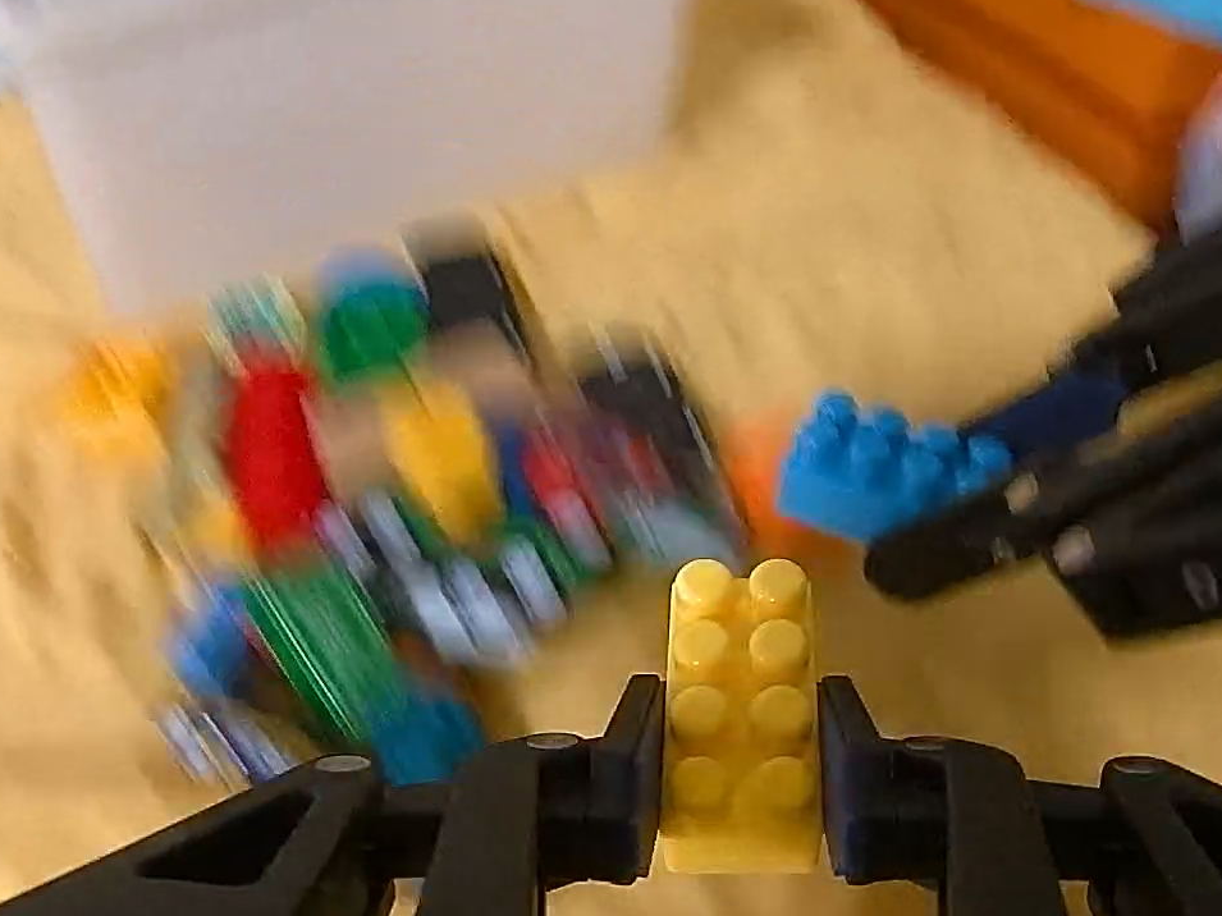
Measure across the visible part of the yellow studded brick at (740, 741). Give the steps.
Real size: about 4.4 cm
Edges: (740, 572), (740, 871)
Size in the image = 871 - 572 = 299 px
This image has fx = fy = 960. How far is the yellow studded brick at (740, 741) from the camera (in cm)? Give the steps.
Distance = focal length * real size / size in the image = 960 * 4.4 / 299 = 14.1 cm
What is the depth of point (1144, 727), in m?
0.214
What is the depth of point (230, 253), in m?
0.290
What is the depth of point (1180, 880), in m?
0.070
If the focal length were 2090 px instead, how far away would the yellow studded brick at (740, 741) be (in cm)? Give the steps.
Distance = focal length * real size / size in the image = 2090 * 4.4 / 299 = 30.8 cm
